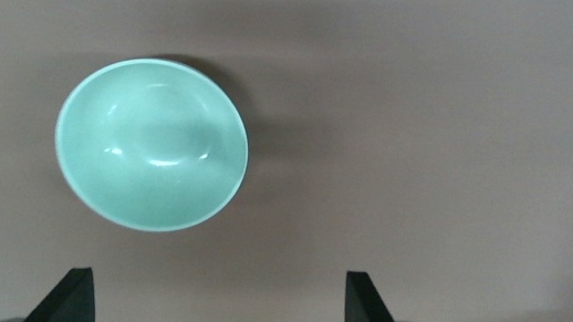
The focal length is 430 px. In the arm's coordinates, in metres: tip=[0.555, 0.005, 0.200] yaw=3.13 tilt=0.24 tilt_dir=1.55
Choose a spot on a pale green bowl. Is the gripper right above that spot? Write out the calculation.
Pale green bowl: pixel (152, 147)
Where the gripper would land: (235, 128)
Gap right in the picture ≈ -0.070 m
Gap up in the picture ≈ -0.026 m
Picture right, in the arm's axes = (cos(yaw), sin(yaw)) = (cos(3.13), sin(3.13)) = (-1.000, 0.012)
Picture up, in the arm's axes = (-sin(yaw), cos(yaw)) = (-0.012, -1.000)
Move = gap right * picture right + gap up * picture up = -0.070 * (-1.000, 0.012) + (-0.026) * (-0.012, -1.000) = (0.070, 0.025) m
New position = tip + move = (0.555, 0.005) + (0.070, 0.025) = (0.625, 0.030) m
Distance to move = sqrt(0.070^2 + 0.025^2) = 0.074 m
Lined up (within 0.02 m)? 0.074 >= 0.02, so no
